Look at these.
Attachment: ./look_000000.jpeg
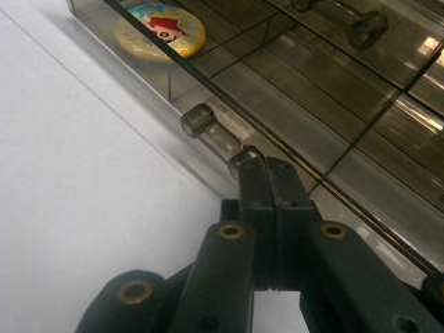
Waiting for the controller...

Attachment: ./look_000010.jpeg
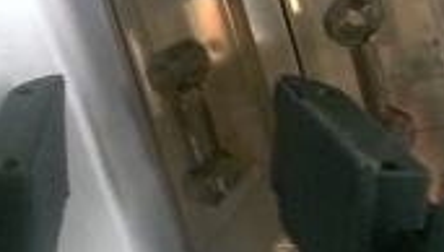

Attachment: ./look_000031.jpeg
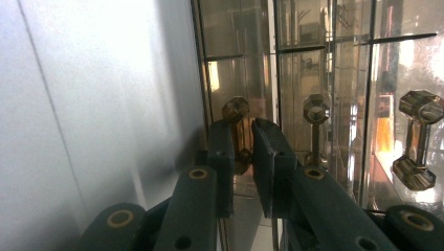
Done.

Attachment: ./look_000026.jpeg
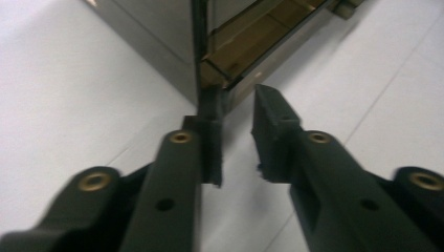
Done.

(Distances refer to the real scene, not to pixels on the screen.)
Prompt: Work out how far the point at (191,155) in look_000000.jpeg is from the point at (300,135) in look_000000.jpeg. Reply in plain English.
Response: The point at (300,135) in look_000000.jpeg lies at a distance from the point at (191,155) in look_000000.jpeg of about 2.1 inches.

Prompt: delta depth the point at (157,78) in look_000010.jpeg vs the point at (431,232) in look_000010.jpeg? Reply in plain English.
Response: The range offset of the point at (157,78) in look_000010.jpeg beyond the point at (431,232) in look_000010.jpeg is 1.9 inches.

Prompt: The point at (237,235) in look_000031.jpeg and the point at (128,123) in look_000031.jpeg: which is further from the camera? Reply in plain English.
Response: Measured from the camera, the farther of the point at (237,235) in look_000031.jpeg and the point at (128,123) in look_000031.jpeg is the point at (237,235) in look_000031.jpeg.

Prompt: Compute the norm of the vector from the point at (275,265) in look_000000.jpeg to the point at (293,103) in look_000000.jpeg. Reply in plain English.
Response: The estimated distance from the point at (293,103) in look_000000.jpeg to the point at (275,265) in look_000000.jpeg is 3.8 inches.

